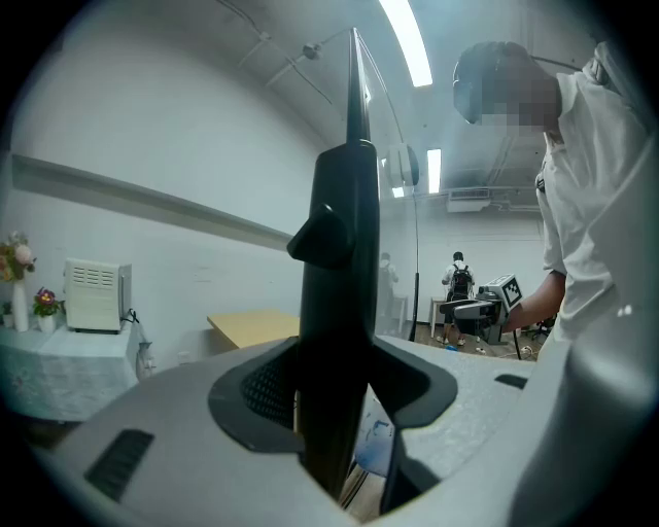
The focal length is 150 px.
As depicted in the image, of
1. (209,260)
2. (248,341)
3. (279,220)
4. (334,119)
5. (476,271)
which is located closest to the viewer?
(248,341)

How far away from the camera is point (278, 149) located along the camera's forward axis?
4.623ft

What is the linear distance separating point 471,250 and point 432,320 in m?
2.08

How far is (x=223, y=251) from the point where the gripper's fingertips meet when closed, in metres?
1.32

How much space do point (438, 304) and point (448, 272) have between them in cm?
79.3

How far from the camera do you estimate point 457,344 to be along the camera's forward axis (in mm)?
2169

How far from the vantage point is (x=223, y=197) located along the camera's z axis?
1.03 m

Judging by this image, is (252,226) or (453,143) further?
(453,143)

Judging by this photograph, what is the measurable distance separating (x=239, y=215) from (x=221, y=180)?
0.32 m

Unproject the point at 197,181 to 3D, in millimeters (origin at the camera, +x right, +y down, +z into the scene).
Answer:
(-959, -581, 834)

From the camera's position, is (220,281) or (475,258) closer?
(220,281)

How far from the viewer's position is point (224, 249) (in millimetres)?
1107

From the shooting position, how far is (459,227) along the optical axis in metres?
3.31

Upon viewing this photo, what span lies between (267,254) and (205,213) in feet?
2.14

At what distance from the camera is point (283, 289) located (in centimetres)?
161.7

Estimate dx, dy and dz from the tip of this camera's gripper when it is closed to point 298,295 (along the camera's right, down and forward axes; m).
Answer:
(-0.404, 0.338, 1.687)

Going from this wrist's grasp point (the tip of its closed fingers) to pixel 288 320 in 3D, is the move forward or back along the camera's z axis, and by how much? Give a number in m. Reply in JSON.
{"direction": "forward", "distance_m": 1.018}

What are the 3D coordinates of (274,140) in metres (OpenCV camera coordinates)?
(-0.605, -1.296, 1.347)

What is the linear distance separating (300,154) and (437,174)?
2.18 m

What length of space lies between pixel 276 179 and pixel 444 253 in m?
4.02

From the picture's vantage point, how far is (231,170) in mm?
1043

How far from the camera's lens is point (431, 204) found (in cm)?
370.3

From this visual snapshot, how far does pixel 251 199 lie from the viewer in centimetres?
122.9

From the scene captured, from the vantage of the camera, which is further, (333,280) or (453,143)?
(453,143)

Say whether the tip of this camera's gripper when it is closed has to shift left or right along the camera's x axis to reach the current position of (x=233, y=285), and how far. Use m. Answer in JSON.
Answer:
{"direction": "left", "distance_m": 0.827}

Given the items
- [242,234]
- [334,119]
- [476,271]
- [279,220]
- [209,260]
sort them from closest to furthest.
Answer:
[209,260] < [242,234] < [279,220] < [334,119] < [476,271]

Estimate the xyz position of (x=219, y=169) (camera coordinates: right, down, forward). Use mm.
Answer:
(-875, -734, 960)
